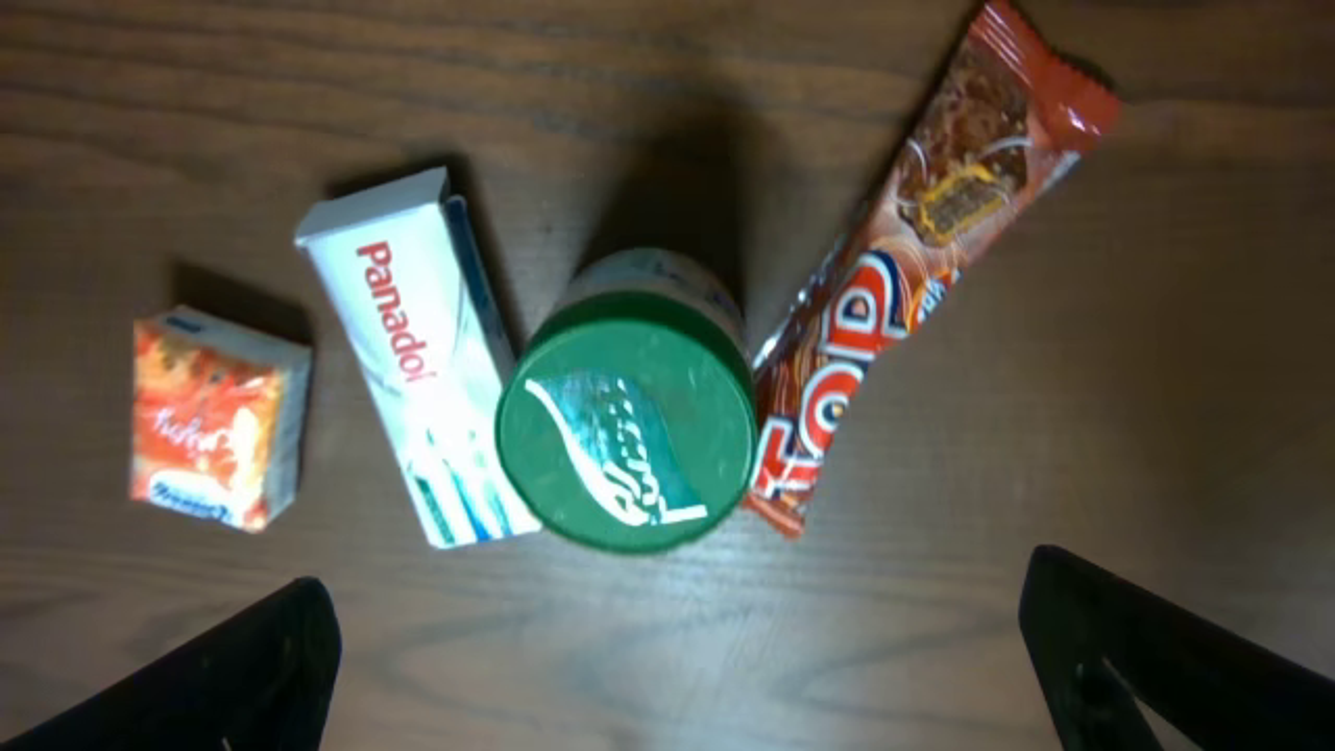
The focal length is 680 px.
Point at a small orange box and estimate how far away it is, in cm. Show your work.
Pixel: (215, 422)
Edges: (204, 517), (226, 320)
Size in pixels = √((226 − 204)² + (517 − 320)²) = 198 px
True size ≈ 7.3 cm
Distance from the camera = focal length × true size / size in pixels = 680 × 7.3 / 198 = 25.1 cm
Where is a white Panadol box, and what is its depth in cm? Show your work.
Pixel: (411, 355)
Edges: (369, 188), (480, 542)
Size in pixels = √((480 − 369)² + (542 − 188)²) = 371 px
True size ≈ 13.2 cm
Distance from the camera = focal length × true size / size in pixels = 680 × 13.2 / 371 = 24.2 cm
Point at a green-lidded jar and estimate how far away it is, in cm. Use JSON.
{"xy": [626, 430], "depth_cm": 16.2}
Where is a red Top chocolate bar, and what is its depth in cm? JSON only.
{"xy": [920, 263], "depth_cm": 20.3}
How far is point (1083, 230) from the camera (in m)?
0.22
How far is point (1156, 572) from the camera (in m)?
0.27
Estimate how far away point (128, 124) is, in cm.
22.6
